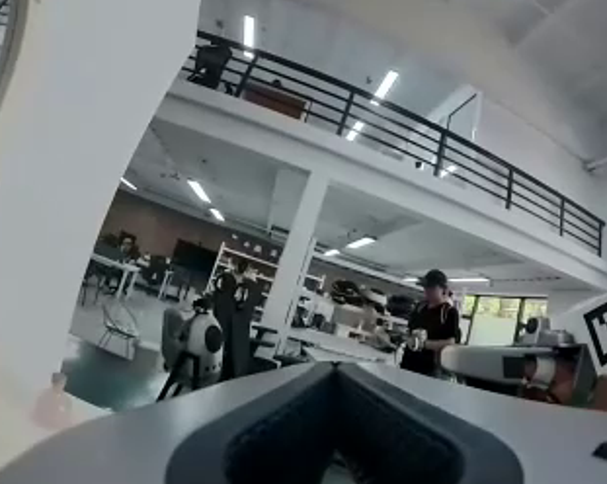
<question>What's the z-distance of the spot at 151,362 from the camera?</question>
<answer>About 2.85 meters.</answer>
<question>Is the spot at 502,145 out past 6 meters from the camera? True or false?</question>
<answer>False.</answer>
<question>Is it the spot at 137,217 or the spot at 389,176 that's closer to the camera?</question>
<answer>The spot at 389,176.</answer>
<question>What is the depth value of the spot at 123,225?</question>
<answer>About 6.06 meters.</answer>
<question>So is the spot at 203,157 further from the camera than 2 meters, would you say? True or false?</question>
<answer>True.</answer>
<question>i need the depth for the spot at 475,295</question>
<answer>About 5.81 meters.</answer>
